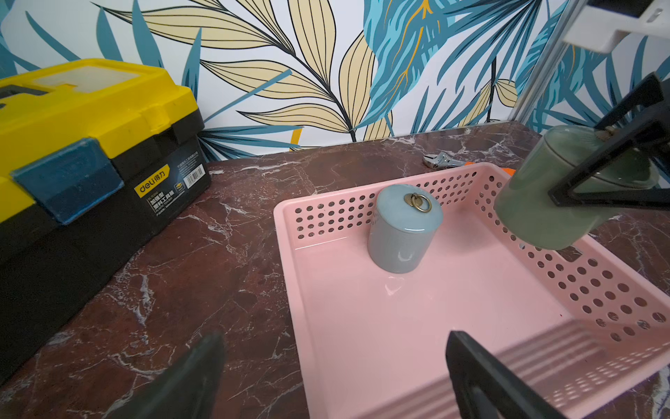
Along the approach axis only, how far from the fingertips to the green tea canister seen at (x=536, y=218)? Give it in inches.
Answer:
5.2 inches
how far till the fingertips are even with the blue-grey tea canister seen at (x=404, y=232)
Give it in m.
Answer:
0.160 meters
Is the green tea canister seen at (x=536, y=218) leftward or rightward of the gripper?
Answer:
Right
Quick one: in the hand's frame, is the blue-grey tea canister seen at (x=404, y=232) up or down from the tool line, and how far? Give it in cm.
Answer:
Down by 5.3 centimeters
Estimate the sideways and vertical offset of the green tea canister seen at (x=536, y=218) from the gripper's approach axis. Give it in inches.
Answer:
Right by 7.6 inches; down by 0.8 inches
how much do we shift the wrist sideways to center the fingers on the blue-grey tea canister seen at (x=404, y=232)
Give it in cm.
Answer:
Right by 7.8 centimeters
